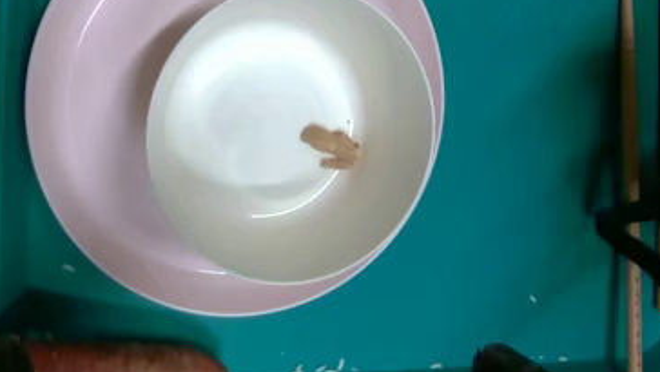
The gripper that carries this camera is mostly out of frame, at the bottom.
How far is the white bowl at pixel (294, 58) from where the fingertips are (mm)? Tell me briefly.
194 millimetres.
